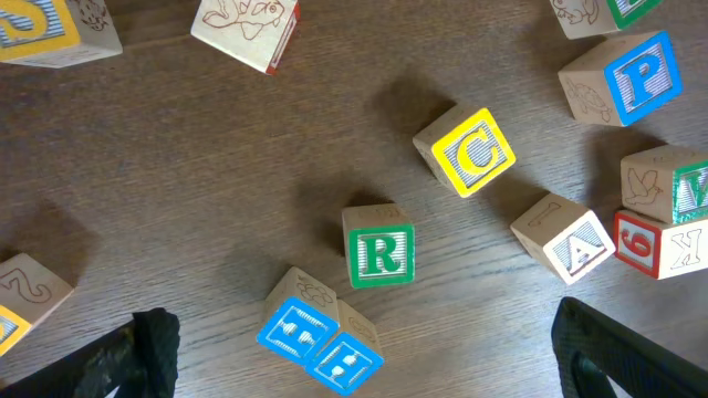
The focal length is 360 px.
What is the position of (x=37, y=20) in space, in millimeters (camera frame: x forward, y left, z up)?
(127, 113, 64)

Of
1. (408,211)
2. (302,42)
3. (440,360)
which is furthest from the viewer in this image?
(440,360)

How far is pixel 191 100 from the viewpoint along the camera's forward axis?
0.554 feet

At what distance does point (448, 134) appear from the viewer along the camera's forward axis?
0.504 feet

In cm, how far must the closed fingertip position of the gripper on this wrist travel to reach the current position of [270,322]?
8.7

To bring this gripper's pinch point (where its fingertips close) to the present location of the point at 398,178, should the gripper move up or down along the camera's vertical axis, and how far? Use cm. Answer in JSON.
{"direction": "up", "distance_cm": 4.5}

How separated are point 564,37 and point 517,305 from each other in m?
0.15

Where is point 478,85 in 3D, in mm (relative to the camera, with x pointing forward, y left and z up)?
(180, -63, 58)

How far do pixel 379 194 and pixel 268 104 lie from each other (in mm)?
72

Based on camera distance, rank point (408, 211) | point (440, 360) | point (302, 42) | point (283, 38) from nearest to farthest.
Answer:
point (283, 38), point (302, 42), point (408, 211), point (440, 360)

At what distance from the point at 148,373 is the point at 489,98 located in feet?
0.59

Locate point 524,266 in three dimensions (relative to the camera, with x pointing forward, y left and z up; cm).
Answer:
(21.2, -10.1, -4.0)

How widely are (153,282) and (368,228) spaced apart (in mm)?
123

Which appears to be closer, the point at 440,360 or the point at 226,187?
the point at 226,187

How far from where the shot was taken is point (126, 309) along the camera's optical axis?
195 mm

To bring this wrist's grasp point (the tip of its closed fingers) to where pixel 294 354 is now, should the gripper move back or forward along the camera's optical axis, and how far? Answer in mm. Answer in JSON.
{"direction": "forward", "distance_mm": 81}

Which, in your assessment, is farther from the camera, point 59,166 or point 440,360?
point 440,360

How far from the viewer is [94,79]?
6.39 inches

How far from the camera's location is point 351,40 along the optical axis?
0.553 feet

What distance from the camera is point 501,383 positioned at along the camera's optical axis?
0.769ft

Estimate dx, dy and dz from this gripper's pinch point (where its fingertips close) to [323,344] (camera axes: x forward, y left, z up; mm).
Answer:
(81, 14, -37)

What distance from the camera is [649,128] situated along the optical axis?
7.72 inches

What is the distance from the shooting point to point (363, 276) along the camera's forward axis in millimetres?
169

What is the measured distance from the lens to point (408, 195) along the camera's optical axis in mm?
193

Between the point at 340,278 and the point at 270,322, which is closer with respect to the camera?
the point at 270,322

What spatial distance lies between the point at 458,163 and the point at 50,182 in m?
0.19

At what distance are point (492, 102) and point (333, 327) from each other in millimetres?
139
